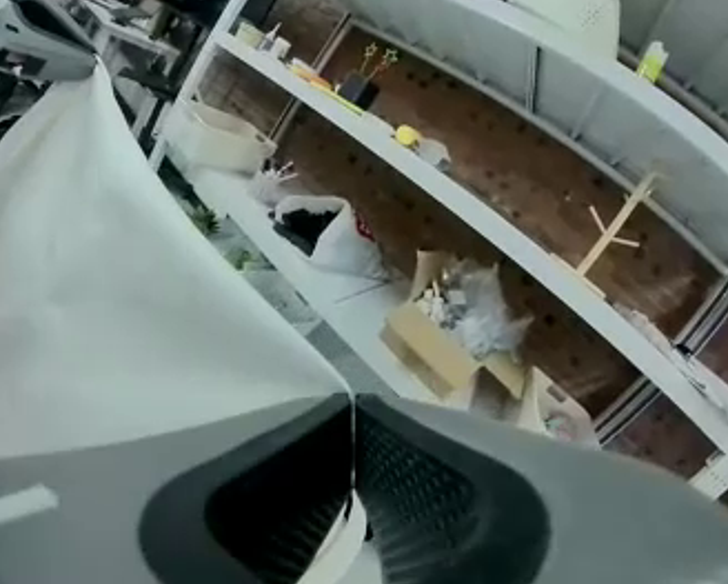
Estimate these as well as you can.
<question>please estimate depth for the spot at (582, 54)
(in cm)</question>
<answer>About 50.5 cm.</answer>
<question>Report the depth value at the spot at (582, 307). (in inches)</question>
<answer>It's 23.9 in away.</answer>
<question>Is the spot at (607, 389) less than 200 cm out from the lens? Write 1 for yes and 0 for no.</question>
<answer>1</answer>
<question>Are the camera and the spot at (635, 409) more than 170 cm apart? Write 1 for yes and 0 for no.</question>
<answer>0</answer>
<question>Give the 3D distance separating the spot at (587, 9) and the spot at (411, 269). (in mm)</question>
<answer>I'd say 1102 mm.</answer>
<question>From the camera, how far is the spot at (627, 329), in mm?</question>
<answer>It's 576 mm away.</answer>
